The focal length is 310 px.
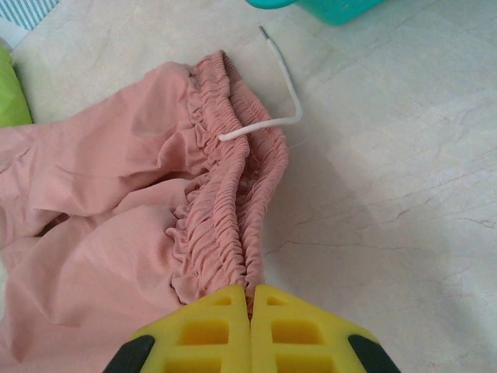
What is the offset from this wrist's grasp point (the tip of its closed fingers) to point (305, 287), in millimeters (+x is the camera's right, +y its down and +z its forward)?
(50, 51, 168)

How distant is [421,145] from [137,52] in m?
0.340

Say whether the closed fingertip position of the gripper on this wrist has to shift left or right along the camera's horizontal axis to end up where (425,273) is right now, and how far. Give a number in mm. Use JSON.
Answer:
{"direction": "right", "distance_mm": 129}

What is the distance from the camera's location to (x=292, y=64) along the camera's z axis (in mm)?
279

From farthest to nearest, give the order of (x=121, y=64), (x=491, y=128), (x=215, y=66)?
(x=121, y=64) → (x=215, y=66) → (x=491, y=128)

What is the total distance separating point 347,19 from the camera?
0.246m

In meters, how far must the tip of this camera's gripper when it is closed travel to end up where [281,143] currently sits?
0.143

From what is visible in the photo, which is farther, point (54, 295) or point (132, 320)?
point (54, 295)

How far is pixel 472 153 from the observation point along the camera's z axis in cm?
20.9

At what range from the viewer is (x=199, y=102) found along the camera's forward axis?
265 mm

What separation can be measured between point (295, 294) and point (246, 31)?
0.841ft

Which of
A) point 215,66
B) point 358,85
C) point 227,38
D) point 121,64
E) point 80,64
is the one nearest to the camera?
point 358,85

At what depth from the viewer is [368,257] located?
0.238m

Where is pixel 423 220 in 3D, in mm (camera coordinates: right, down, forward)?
(130, 24, 221)

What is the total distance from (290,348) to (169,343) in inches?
0.95

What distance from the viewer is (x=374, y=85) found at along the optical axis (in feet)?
0.800

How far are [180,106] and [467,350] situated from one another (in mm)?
288

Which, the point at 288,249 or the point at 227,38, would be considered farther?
the point at 227,38

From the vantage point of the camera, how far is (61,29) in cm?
47.3

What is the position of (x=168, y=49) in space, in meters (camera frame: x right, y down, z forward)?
(-0.091, -0.163, 0.358)

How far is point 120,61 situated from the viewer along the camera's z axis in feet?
1.309

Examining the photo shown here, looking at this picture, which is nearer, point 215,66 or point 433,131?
point 433,131

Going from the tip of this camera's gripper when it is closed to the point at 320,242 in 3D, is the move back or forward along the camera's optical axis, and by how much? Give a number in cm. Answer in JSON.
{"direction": "forward", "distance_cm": 16.4}

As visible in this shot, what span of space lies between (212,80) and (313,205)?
14.2 centimetres

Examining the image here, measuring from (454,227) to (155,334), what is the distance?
222mm

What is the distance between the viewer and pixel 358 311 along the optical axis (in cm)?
23.9

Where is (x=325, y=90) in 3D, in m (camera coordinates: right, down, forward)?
(0.070, -0.084, 0.263)
